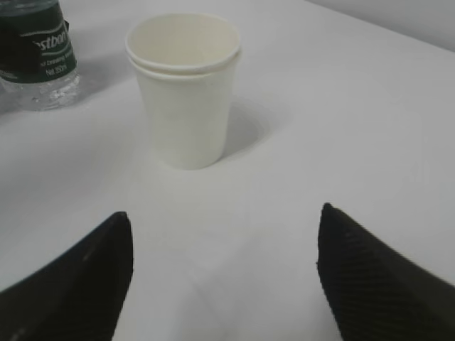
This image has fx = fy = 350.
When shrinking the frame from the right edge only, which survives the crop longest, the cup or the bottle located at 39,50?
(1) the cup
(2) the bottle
2

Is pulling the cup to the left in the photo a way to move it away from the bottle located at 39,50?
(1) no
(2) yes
1

